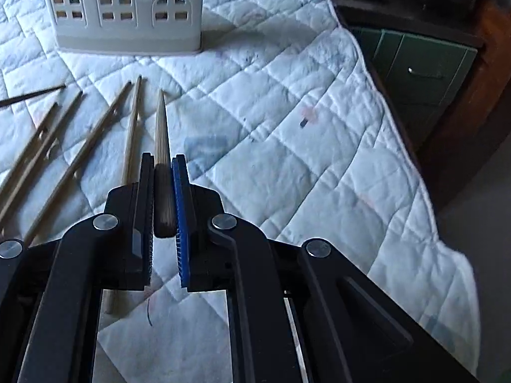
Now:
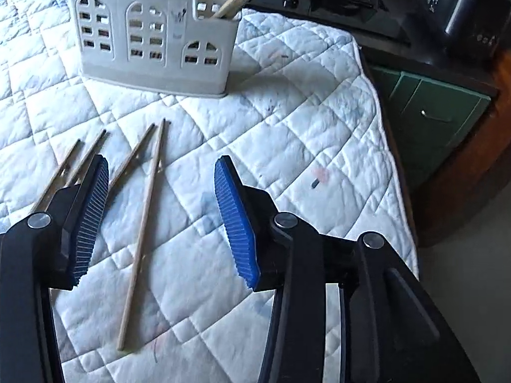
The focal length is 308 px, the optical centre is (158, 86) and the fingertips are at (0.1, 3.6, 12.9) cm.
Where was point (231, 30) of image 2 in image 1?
out of view
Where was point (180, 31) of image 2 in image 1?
out of view
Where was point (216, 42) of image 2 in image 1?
out of view
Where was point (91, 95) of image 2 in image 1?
[67, 64]
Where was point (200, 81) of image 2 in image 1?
[174, 39]
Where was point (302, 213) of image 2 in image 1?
[293, 152]
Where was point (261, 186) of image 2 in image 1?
[246, 130]
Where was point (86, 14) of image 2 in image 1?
out of view
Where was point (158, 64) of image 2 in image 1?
[130, 25]
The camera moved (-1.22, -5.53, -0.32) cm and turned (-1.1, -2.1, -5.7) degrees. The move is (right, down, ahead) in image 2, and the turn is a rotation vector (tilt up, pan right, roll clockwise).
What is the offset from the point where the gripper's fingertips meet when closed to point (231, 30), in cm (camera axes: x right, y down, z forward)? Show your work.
Match in image 1: out of view, so can't triangulate
Depth ~ 31.3 cm
Right of the camera ~ 7.7 cm
Down from the camera ~ -5.9 cm
From the fingertips = (right, down, depth) - fingertips = (7.7, -5.9, 31.3) - (0.1, 3.6, 12.9) = (7.6, -9.5, 18.4) cm
Between the fingers? no
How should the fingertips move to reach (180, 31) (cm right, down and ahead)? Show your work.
Match in image 1: out of view, so can't triangulate
Depth ~ 31.9 cm
Right of the camera = (x - centre x) * depth / focal length = (180 - 158) * 31.9 / 308 = 2.3 cm
Down from the camera = (y - centre y) * depth / focal length = (31 - 86) * 31.9 / 308 = -5.7 cm
From the fingertips = (right, down, depth) - fingertips = (2.3, -5.7, 31.9) - (0.1, 3.6, 12.9) = (2.2, -9.3, 19.0) cm
Between the fingers? no
